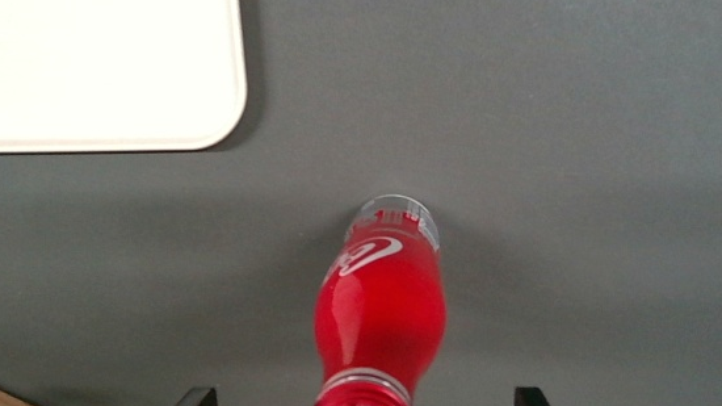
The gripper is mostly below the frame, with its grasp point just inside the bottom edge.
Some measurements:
(1) To get the tool pointing straight at the coke bottle at (376, 348), which way do I go and by how much?
Solution: right by 0.5 centimetres; up by 1.6 centimetres
